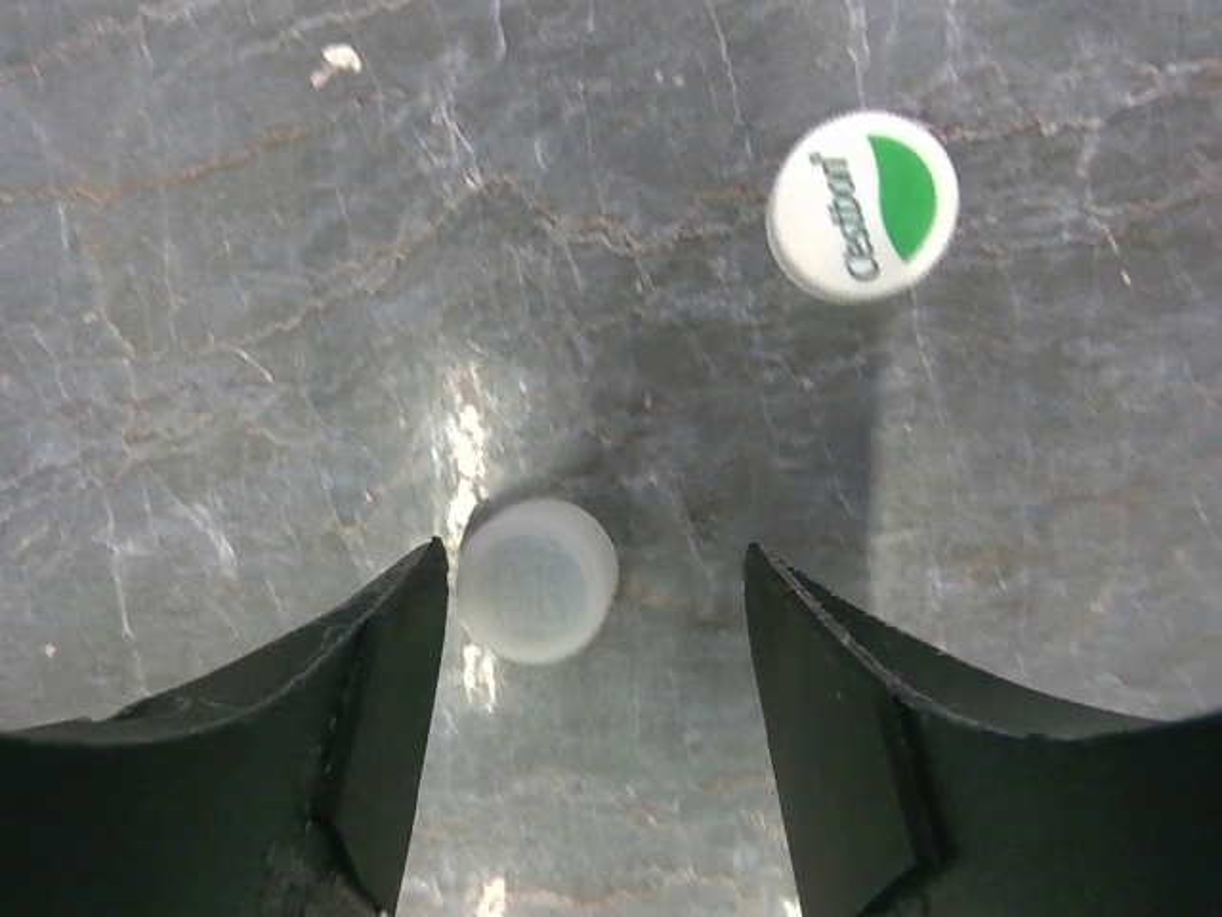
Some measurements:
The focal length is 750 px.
Q: If paper is unrolled rightward across the image from beyond both, which of the green-and-white cap @ (863, 203) or the plain white cap @ (539, 579) vanishes under it first?
A: the plain white cap
Q: To help a person at the camera spot the plain white cap @ (539, 579), should I tell them it's right or left of the green-and-white cap @ (863, 203)?
A: left
